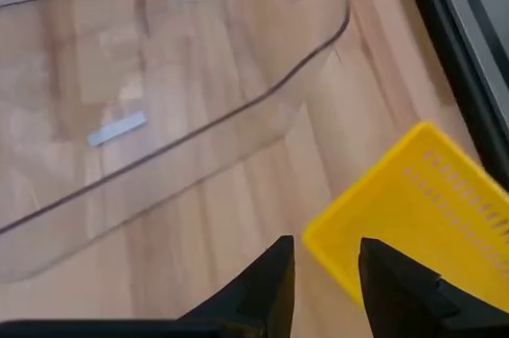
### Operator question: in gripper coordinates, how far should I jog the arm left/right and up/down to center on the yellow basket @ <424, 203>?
8.4 centimetres right, 4.3 centimetres down

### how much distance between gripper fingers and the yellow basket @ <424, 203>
approximately 16.7 centimetres

